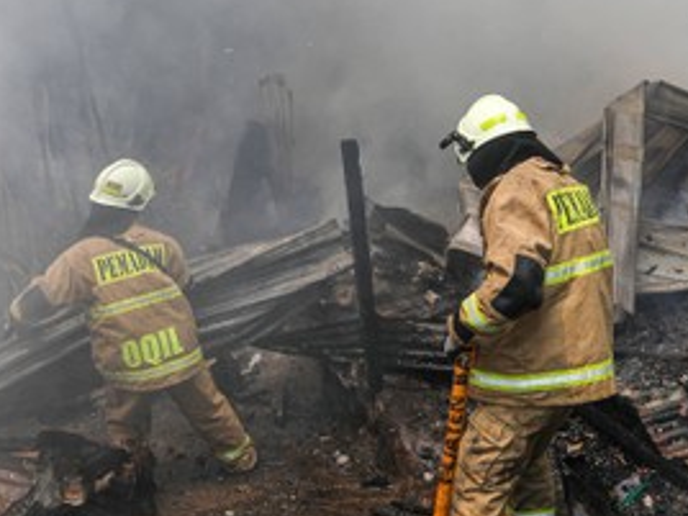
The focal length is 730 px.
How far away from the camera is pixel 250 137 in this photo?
894 cm

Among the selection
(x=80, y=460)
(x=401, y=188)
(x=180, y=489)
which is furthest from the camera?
(x=401, y=188)

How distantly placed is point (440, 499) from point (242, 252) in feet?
11.1

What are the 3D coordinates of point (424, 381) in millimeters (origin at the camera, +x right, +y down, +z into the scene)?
(531, 824, 5071)

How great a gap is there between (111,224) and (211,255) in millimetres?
1732

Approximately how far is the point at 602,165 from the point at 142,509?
4.46 metres

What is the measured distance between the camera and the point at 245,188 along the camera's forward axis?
879cm

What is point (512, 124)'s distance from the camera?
134 inches

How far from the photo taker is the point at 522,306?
2.93 meters

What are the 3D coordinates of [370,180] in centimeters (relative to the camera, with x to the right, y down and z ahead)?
(35, -111, 1033)

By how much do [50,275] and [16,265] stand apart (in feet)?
11.1

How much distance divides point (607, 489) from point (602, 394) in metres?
1.19

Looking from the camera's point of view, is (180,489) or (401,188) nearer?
(180,489)

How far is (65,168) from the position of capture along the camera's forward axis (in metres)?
8.34

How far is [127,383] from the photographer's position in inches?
186

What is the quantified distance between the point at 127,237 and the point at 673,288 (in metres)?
3.82

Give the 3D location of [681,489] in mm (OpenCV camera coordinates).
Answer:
(1738, 1189, 4003)

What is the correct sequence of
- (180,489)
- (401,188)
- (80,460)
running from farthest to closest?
(401,188) > (180,489) > (80,460)

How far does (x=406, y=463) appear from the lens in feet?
15.2

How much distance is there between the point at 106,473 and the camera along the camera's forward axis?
4.15 metres

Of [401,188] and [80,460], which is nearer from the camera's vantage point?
[80,460]

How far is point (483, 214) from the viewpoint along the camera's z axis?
322 centimetres

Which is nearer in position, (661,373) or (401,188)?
(661,373)
